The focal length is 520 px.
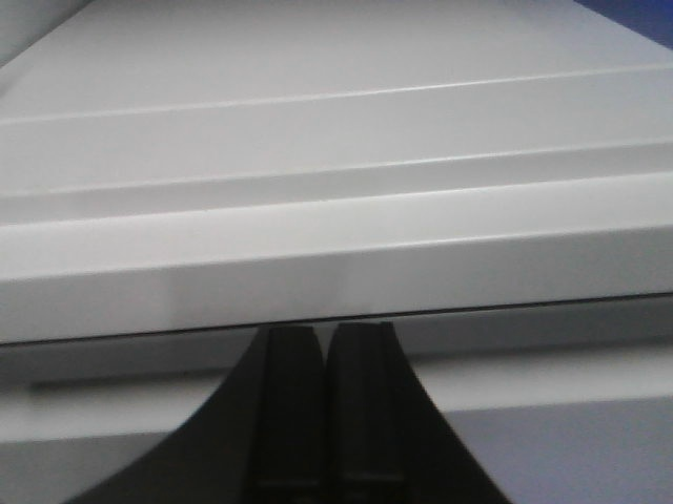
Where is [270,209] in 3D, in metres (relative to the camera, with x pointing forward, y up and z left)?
(0.153, 0.006, 0.016)

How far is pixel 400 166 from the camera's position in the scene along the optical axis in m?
0.159

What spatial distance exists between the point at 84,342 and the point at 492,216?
0.395 ft

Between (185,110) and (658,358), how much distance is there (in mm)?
190

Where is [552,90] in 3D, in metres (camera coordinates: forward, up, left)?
(0.201, 0.053, -0.088)

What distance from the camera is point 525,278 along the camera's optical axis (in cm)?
14.3

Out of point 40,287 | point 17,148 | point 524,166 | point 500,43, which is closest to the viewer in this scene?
point 40,287

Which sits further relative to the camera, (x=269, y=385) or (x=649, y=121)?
(x=649, y=121)

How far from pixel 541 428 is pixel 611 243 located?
0.072 meters

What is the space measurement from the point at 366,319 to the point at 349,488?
3.40 inches

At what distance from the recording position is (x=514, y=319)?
0.152m

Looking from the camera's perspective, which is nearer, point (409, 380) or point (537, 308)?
point (409, 380)

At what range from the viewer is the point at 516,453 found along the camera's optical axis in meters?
0.178

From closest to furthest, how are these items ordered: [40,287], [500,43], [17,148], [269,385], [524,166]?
[269,385], [40,287], [524,166], [17,148], [500,43]

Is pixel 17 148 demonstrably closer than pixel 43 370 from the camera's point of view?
No

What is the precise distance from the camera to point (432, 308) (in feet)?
0.484

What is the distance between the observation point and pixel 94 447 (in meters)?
0.169

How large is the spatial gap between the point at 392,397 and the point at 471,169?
0.301 ft

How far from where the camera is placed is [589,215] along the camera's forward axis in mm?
141

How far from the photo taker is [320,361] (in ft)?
0.316

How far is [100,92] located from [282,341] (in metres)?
0.178

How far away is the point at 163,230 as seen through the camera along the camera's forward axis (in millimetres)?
147

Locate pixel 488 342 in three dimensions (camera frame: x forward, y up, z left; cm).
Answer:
(15.7, -3.4, -4.9)
